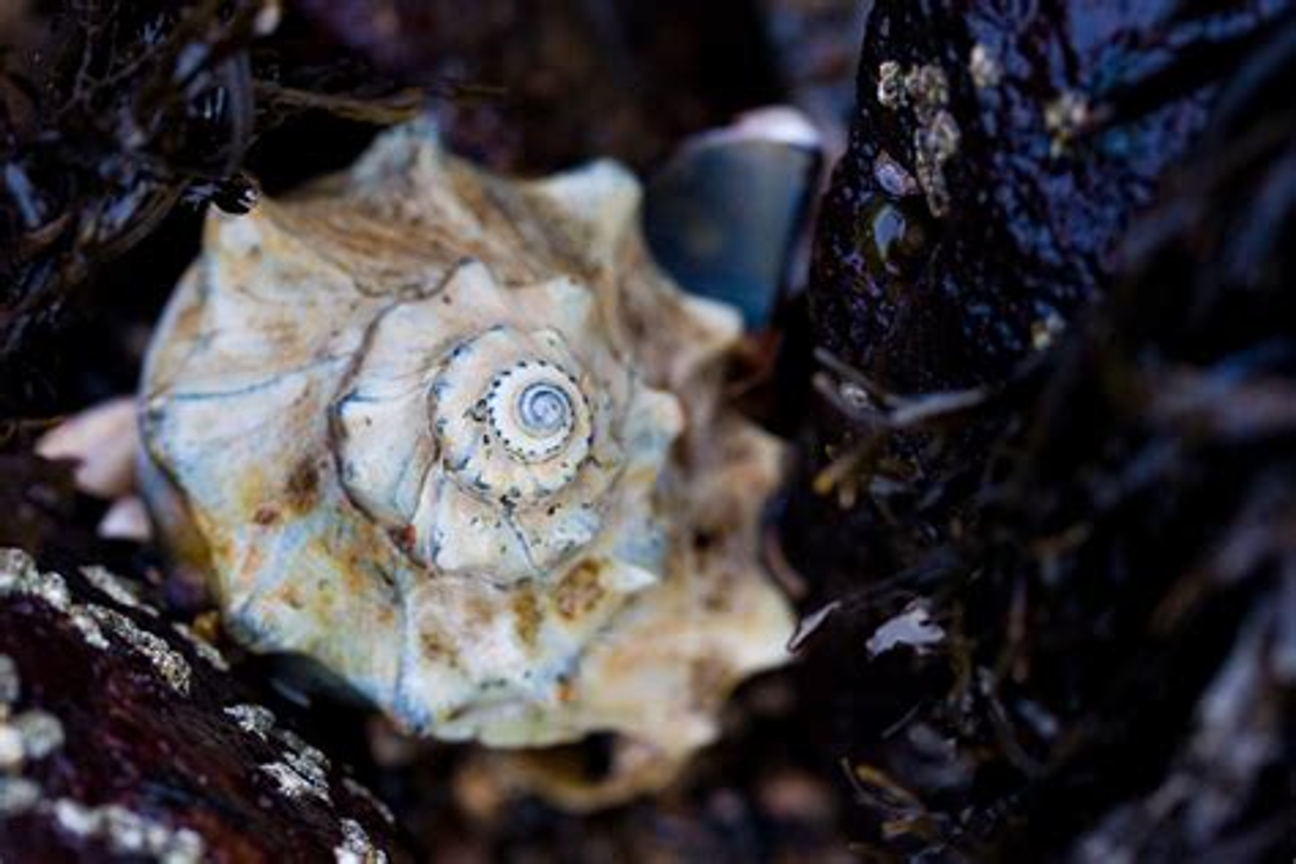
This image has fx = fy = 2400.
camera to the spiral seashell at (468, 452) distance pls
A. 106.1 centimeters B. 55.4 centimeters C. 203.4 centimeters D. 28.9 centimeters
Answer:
D. 28.9 centimeters
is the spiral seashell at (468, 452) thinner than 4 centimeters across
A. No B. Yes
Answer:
A. No
